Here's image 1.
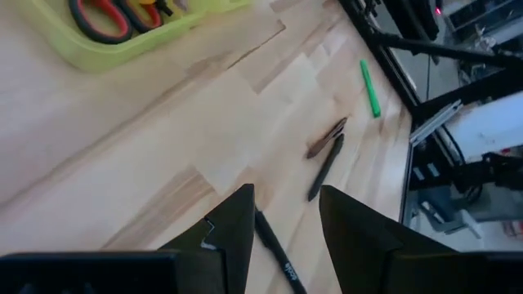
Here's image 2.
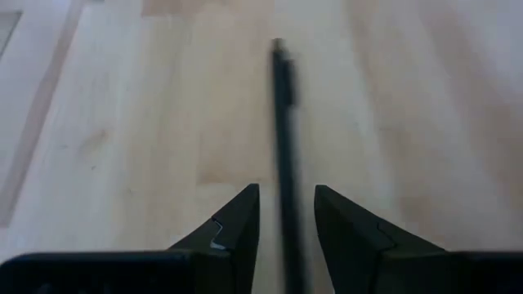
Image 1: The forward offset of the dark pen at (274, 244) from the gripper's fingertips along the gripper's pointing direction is 11.1cm.
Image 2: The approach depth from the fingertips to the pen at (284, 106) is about 5.9cm.
